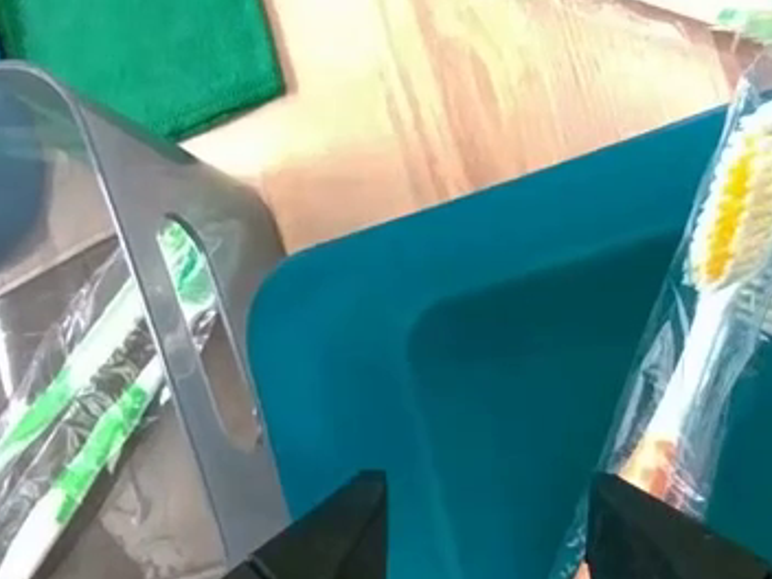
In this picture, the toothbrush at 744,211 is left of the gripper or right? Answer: right
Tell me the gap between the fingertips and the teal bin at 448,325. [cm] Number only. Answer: 10.7
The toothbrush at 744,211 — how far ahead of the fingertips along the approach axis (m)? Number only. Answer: 0.025
